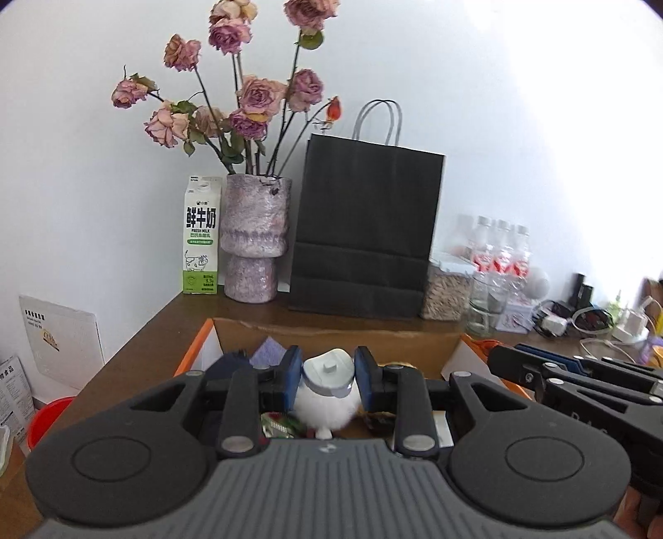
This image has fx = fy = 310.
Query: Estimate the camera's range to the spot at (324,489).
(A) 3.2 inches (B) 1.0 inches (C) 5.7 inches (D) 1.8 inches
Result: D
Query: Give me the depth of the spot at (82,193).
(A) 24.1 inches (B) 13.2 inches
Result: A
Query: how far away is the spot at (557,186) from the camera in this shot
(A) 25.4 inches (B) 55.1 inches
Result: A
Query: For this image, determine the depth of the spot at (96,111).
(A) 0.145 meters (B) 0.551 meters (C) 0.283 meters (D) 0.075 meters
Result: B
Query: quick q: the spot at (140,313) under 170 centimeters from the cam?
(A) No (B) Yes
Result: B
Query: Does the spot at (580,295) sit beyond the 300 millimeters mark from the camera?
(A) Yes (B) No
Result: A
